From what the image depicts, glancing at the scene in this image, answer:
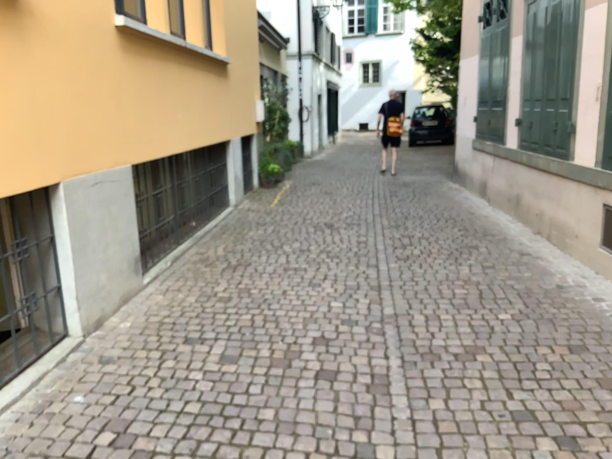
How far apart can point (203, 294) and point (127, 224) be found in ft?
2.63

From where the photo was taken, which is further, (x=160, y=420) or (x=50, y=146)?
(x=50, y=146)

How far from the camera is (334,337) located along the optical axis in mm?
3375

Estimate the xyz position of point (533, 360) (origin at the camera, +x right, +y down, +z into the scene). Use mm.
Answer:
(1338, 756, 2965)

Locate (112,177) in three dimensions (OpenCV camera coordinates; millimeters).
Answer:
(-1345, -377, 3674)

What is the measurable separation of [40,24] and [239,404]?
234 cm

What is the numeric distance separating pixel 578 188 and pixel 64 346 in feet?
15.0

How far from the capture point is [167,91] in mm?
4848

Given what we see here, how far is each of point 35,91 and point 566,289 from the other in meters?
3.97

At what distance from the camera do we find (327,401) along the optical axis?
2645 mm

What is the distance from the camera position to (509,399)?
8.57 feet

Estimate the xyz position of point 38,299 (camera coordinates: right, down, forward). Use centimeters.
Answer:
(-160, 42, 314)

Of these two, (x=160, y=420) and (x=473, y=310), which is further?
(x=473, y=310)

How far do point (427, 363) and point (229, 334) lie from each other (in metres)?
1.28

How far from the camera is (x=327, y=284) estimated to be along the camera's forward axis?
14.2 feet

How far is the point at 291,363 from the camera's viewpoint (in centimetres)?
303

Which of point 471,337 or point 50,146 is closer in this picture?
point 50,146

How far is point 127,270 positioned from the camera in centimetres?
393

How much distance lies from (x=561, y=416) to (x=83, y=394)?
2.40 metres

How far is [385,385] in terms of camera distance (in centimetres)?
281

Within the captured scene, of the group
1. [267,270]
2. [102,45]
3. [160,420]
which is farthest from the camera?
[267,270]

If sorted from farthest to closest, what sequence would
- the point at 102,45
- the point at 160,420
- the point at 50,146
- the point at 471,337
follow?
the point at 102,45, the point at 471,337, the point at 50,146, the point at 160,420

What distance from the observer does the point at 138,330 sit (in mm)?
3475
